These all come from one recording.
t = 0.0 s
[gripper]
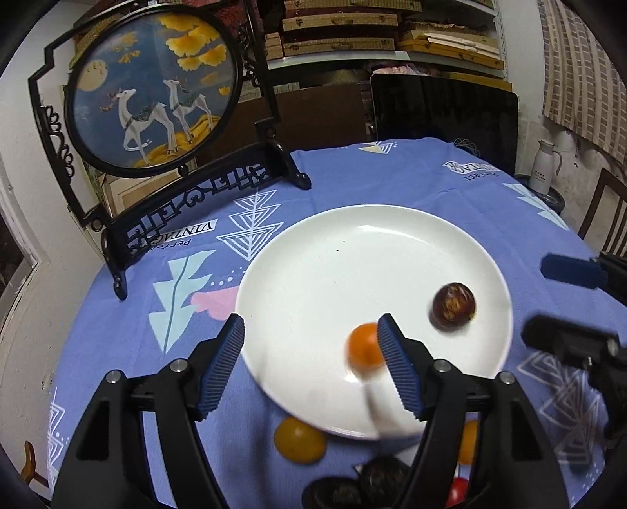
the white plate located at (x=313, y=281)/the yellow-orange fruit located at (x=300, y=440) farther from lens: The white plate.
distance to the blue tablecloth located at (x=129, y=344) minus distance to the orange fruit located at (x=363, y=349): 6.8 cm.
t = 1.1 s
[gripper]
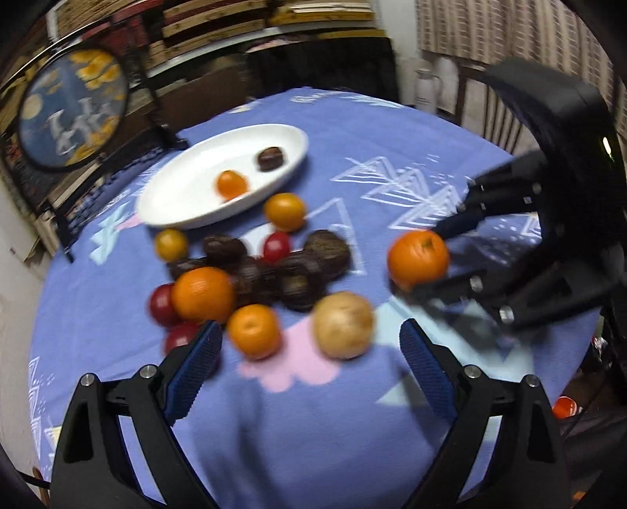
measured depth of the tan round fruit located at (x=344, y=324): 13.0 cm.
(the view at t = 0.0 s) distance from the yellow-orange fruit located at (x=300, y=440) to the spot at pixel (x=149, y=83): 46.2 cm.
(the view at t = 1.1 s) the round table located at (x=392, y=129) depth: 34.2 cm.
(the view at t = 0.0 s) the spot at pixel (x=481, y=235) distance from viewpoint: 26.5 cm.
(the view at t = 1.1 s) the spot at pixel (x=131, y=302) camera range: 20.5 cm.
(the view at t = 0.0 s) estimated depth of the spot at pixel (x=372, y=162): 47.2 cm.
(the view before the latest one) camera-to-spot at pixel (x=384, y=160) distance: 47.1 cm.
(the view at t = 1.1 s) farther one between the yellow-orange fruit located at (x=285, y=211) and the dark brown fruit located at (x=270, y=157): The dark brown fruit.
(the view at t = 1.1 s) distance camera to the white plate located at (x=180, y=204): 29.3 cm.
